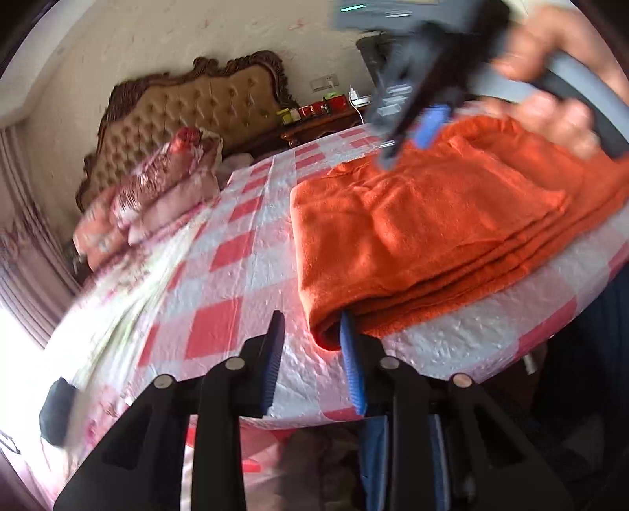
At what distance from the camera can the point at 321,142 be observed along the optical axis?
1.698 ft

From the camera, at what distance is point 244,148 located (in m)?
1.393

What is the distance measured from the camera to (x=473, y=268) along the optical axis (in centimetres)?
11.8

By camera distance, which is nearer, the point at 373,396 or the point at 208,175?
the point at 373,396

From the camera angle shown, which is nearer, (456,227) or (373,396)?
(373,396)

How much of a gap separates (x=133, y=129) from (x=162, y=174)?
2.845ft

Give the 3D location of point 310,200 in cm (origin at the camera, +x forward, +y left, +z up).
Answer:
(23.9, 0.2, 5.9)

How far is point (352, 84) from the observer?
4.151 ft

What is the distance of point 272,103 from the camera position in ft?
4.114

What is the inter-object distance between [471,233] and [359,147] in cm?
30.8

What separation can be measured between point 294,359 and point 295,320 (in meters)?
0.029

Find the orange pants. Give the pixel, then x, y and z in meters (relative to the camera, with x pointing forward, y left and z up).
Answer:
(425, 228), at (0.159, -0.080, 0.022)

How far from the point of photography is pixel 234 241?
0.281m

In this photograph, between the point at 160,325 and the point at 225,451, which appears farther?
the point at 160,325

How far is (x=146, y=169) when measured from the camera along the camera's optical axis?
90.2 centimetres

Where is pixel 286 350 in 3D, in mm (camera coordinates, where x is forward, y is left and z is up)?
(139, 16, -56)

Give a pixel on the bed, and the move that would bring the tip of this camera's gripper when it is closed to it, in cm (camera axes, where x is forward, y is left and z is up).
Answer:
[220,291], offset (8.3, 8.6, 0.4)

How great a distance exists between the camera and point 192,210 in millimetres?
1030

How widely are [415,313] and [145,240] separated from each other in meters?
1.359
